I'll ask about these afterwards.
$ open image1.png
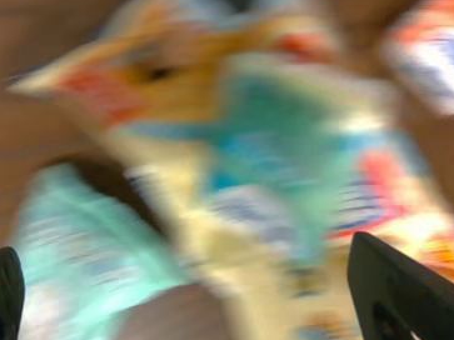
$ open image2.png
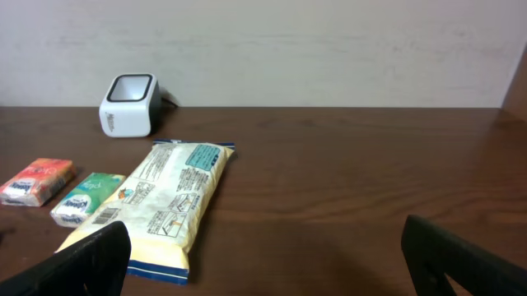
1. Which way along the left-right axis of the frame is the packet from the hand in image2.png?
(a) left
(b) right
(a)
